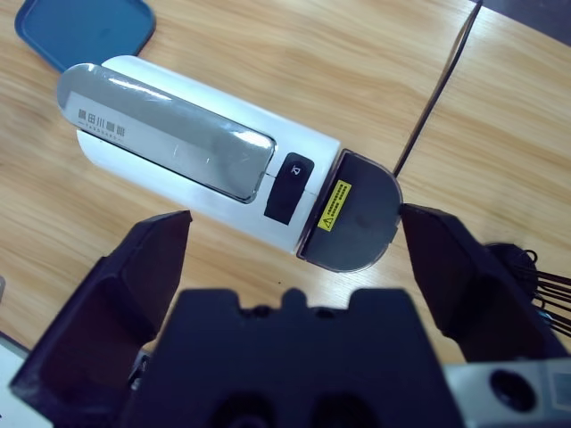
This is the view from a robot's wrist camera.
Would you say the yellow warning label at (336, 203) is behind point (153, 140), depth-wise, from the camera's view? Yes
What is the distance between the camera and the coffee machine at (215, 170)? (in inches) The depth is 7.4 in.
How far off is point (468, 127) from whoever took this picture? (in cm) It's 37.8 cm away.
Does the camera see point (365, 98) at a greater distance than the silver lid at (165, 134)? Yes
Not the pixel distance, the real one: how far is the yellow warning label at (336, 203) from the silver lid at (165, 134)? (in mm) Roughly 144 mm.
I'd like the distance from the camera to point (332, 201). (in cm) It's roughly 23.2 cm from the lens.
